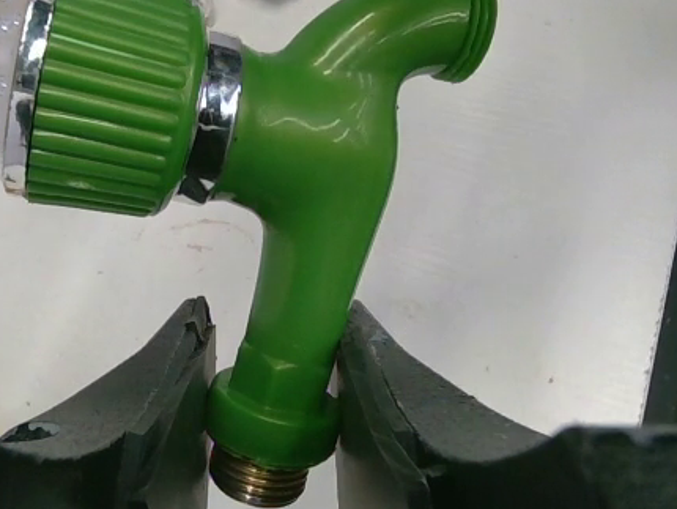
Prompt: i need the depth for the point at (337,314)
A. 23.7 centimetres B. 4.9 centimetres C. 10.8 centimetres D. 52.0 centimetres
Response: C.

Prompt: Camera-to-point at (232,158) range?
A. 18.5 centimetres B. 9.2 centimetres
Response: B.

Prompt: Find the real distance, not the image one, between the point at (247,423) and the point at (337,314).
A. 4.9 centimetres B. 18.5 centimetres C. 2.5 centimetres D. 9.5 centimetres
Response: C.

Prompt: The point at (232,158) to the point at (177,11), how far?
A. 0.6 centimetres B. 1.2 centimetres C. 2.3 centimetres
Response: C.

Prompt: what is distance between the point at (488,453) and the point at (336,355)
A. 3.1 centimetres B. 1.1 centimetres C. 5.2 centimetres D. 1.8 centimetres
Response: C.

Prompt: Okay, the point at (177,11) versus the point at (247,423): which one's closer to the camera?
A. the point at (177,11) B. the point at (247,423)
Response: A.

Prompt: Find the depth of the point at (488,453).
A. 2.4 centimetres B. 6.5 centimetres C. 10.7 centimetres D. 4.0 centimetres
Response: B.

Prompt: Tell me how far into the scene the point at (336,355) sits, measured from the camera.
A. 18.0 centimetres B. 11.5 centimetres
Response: B.

